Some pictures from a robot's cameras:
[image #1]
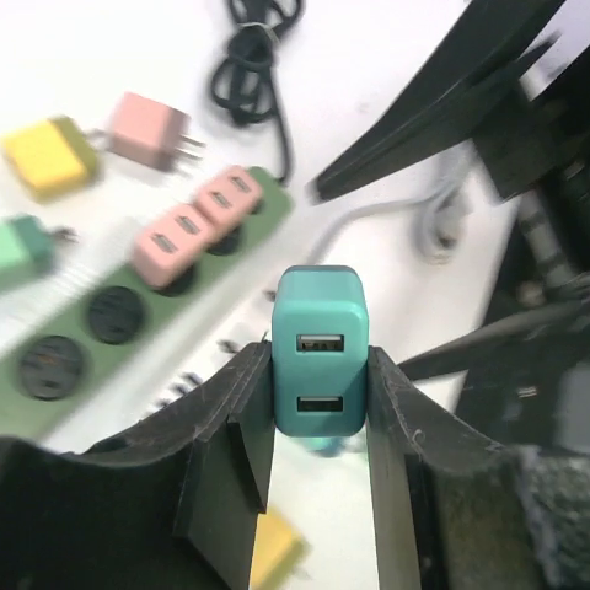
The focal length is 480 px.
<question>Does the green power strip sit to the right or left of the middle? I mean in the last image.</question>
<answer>left</answer>
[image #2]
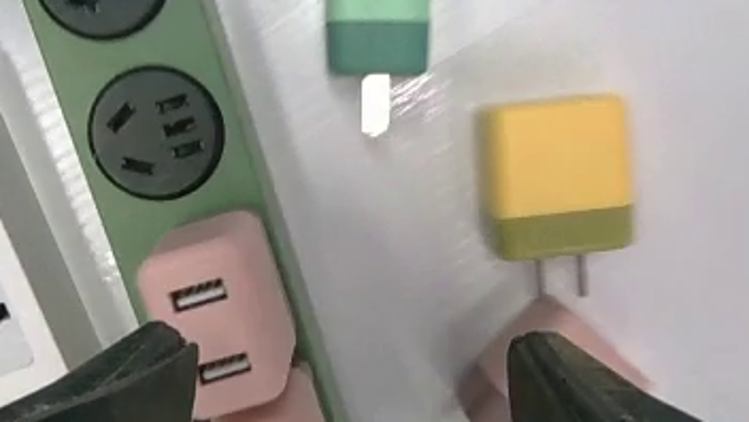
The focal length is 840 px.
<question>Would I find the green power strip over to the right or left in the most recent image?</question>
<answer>left</answer>
